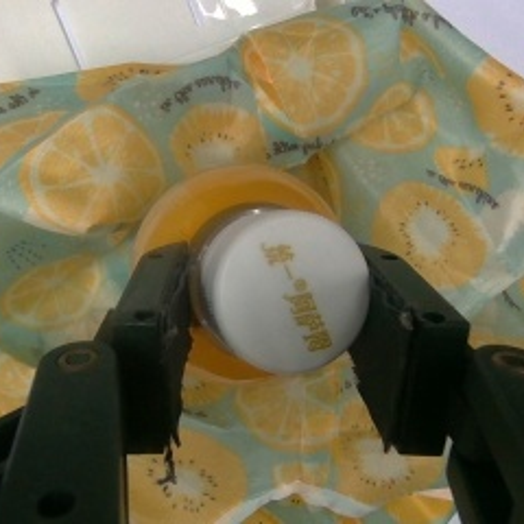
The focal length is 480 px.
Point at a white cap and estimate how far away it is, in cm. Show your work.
Location: (282, 269)
Opposite edges: (201, 291), (367, 291)
Apparent span = 367 - 201 = 166 px
Actual span ≈ 3.3 cm
Distance = focal length × actual span / apparent span = 480 × 3.3 / 166 = 9.5 cm
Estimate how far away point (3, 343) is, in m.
0.215
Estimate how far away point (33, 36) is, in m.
0.228
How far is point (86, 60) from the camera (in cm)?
23.3
